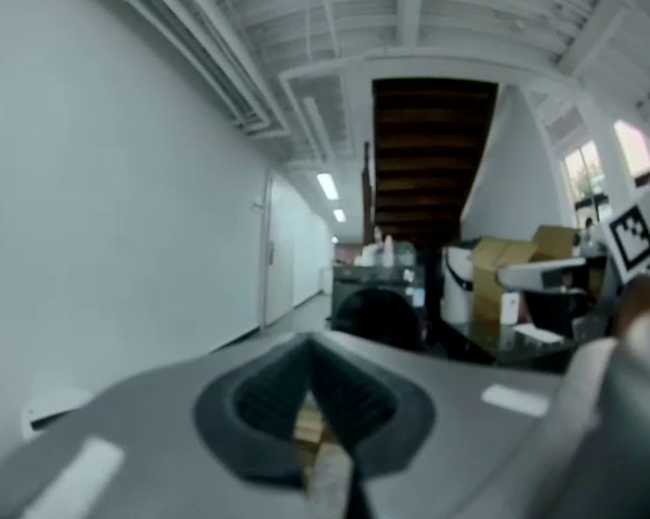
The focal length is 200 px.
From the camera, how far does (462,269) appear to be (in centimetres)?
178.7

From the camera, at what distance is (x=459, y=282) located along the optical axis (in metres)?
1.801

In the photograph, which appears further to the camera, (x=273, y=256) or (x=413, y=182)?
(x=273, y=256)

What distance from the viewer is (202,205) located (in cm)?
133.1

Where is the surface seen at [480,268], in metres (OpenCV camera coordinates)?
(1.053, 0.080, 1.210)

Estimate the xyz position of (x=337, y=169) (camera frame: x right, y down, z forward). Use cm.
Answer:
(22.5, -145.7, 306.6)

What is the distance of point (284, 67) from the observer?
128.2cm

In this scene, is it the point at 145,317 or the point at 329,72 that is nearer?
the point at 145,317

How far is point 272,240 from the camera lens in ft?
8.272

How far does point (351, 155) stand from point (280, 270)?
191.6cm

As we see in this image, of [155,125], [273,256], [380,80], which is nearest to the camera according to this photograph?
[155,125]

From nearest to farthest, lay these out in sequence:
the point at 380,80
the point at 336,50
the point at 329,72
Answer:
the point at 336,50
the point at 329,72
the point at 380,80

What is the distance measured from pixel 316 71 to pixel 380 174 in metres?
1.380

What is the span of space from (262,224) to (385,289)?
5.434 feet

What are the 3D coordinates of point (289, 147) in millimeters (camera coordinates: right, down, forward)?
(-477, -1558, 2519)

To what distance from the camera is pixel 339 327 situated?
1.332 m

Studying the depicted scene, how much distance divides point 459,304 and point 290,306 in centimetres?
239.2

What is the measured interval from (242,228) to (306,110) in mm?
1345

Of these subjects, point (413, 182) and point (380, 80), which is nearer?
point (380, 80)

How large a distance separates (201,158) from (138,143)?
537mm

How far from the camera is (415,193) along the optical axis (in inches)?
95.72

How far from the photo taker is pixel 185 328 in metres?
1.208

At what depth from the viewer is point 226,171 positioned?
1.570m
